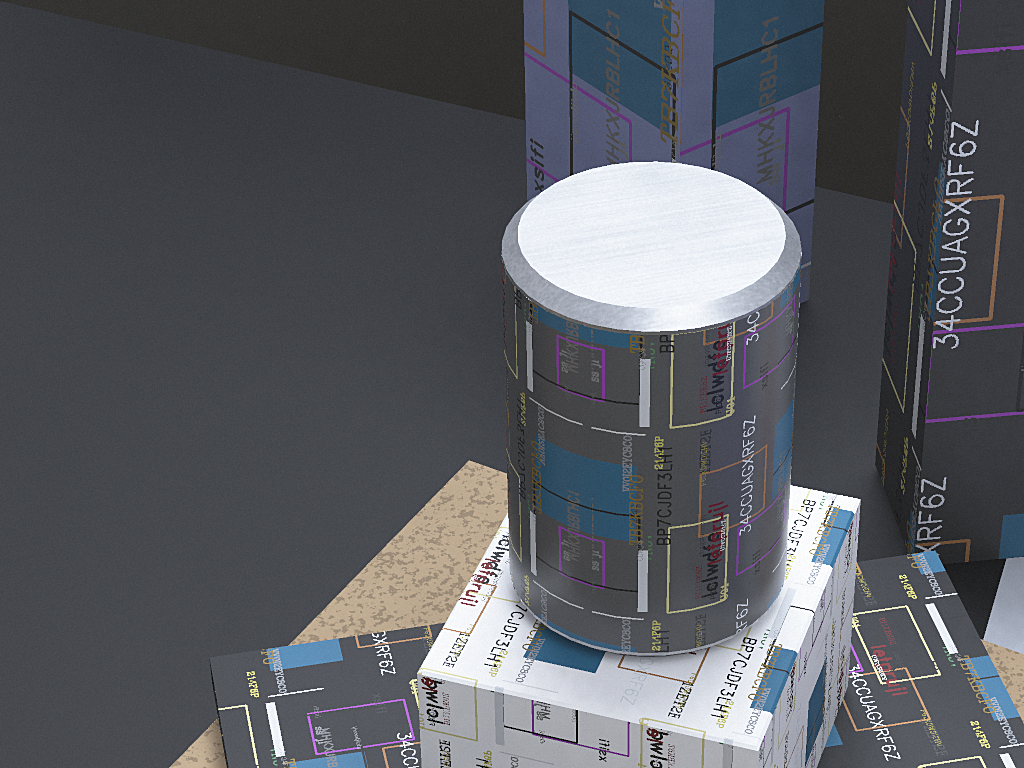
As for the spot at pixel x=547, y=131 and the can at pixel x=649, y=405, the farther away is the spot at pixel x=547, y=131.
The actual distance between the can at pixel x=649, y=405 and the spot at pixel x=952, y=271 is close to 10.2 inches.
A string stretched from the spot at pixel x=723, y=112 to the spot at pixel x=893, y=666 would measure 10.9 inches.
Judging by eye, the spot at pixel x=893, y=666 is 32.9 inches from the camera.
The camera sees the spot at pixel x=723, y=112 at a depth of 40.9 inches.
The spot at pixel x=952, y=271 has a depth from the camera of 36.0 inches.
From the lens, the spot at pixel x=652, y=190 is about 28.0 inches away.
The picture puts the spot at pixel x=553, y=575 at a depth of 28.6 inches.
